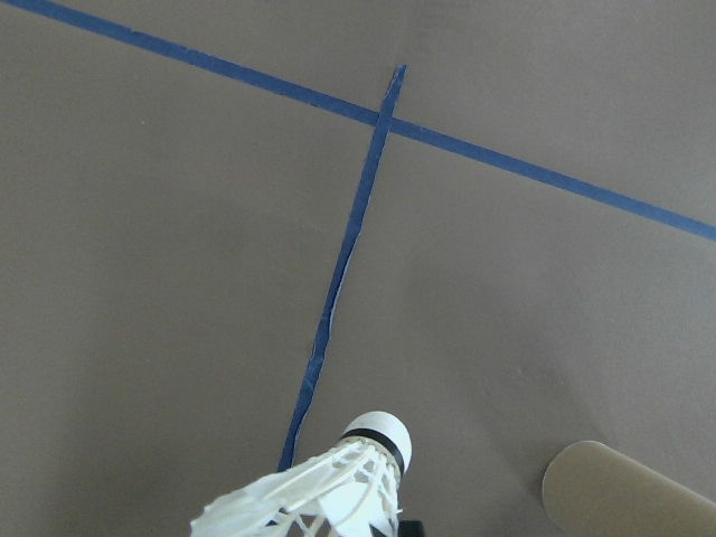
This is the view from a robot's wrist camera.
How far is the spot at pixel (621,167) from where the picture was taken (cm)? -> Around 37.6 cm.
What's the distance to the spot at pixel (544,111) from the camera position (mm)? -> I'd say 367 mm.
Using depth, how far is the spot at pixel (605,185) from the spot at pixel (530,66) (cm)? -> That's roughly 9.9 cm.
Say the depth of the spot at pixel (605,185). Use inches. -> 14.8 in or so.
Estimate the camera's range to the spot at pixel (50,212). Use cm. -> Roughly 31.9 cm.
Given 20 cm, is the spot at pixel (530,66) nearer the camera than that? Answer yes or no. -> No.
